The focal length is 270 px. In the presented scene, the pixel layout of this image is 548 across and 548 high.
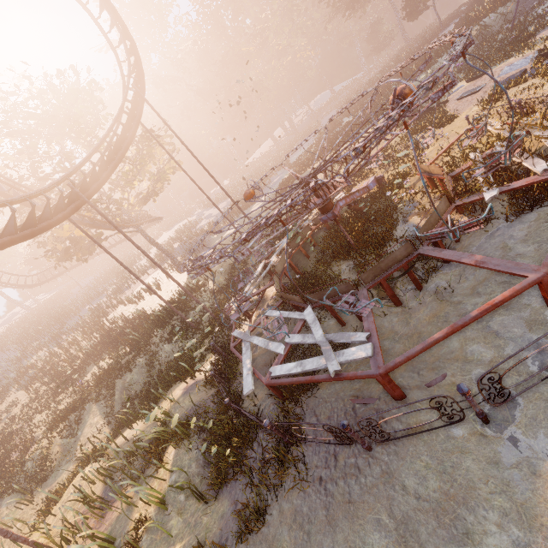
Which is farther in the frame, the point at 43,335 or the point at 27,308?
the point at 27,308

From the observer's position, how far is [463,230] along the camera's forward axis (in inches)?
211

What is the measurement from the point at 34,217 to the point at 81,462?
35.0 ft

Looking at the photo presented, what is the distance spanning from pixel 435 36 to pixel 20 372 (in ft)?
206

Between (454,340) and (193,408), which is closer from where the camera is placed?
(454,340)

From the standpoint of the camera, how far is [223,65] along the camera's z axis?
50969mm

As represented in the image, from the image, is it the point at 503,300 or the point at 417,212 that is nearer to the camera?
the point at 503,300

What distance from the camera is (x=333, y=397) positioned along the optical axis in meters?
6.61

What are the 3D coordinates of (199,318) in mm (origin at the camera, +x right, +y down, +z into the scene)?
(-4722, 2866, 17469)

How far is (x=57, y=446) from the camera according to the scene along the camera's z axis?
49.0ft

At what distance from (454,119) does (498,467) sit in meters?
15.5

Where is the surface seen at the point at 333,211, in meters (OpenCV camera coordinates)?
(2.01, -2.10, 9.27)

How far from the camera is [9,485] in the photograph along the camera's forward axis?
46.3 feet

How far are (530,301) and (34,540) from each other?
15.9 m

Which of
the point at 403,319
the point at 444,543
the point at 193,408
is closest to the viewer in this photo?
the point at 444,543

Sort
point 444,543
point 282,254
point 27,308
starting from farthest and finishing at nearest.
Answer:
point 27,308, point 282,254, point 444,543

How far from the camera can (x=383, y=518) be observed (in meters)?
4.29

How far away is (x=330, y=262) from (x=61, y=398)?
2267cm

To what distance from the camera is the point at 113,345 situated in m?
22.9

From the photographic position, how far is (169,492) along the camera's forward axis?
26.4 feet

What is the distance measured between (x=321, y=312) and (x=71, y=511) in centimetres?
1204

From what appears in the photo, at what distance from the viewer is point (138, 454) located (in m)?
10.6

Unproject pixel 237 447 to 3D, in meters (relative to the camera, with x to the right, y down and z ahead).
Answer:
(-0.99, 4.71, 7.45)
